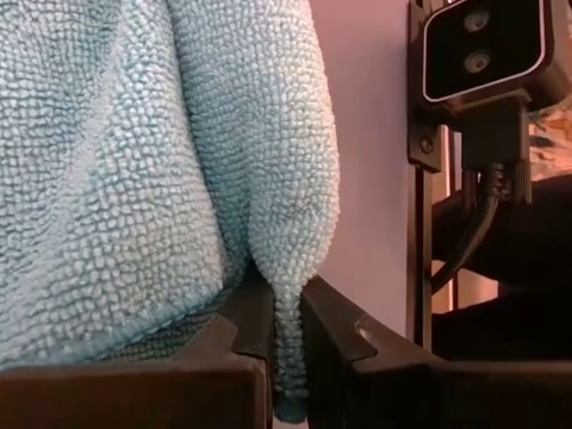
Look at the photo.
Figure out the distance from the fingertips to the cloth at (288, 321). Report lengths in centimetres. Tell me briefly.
Right now, the cloth at (288, 321) is 2.1 cm from the gripper tips.
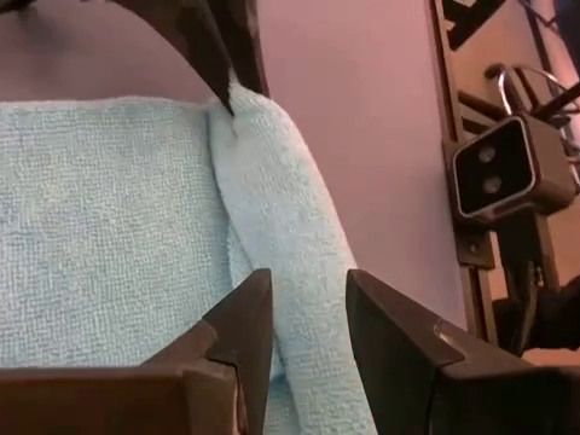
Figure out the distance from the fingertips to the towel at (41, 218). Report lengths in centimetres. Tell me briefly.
Right now, the towel at (41, 218) is 11.0 cm from the gripper tips.
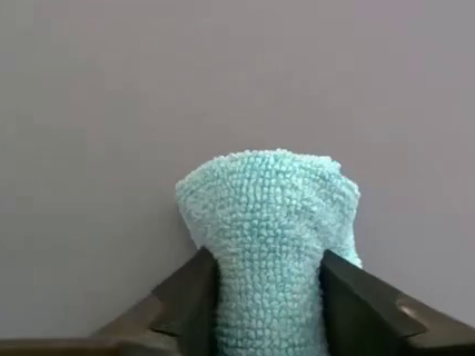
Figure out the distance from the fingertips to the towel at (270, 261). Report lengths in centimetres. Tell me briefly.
Right now, the towel at (270, 261) is 2.0 cm from the gripper tips.
